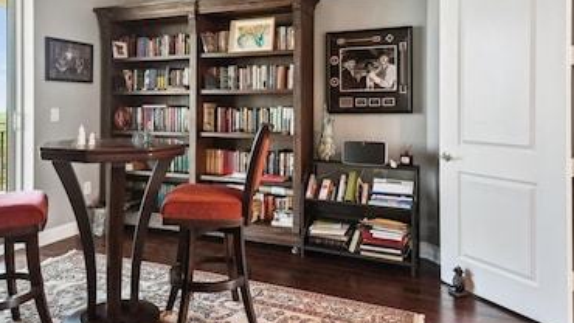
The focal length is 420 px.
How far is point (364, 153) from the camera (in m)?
3.053
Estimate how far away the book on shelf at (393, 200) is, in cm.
299.6
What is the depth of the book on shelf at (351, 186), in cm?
316.6
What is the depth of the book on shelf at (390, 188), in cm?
303.5
